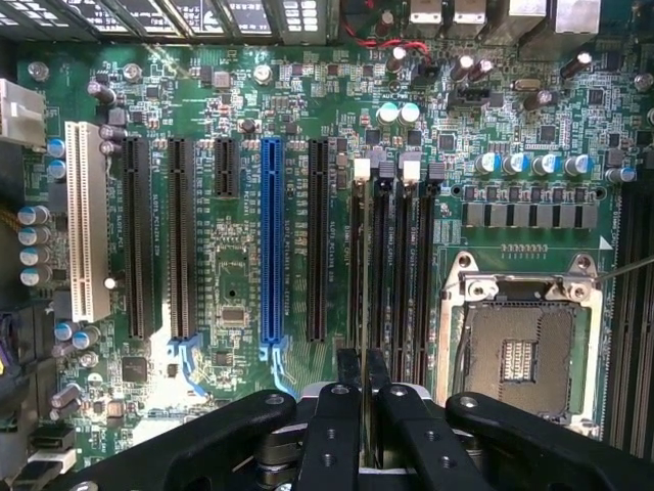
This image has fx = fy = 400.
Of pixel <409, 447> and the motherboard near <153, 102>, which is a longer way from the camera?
motherboard near <153, 102>
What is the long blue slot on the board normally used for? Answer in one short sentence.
It is used for plugging an expansion card into the computer.
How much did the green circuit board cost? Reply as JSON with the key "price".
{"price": "can't tell from the photo"}
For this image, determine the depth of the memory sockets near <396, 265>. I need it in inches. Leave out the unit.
7.1
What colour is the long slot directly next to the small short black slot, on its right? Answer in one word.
Blue
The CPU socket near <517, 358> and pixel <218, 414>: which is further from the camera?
CPU socket near <517, 358>
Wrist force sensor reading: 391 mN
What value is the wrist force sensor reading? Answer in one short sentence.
The wrist force sensor reads 391 mN.
